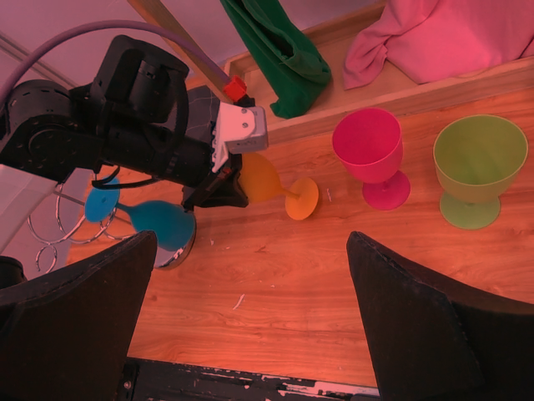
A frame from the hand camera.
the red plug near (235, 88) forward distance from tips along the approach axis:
211mm
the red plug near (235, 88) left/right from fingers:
23mm left
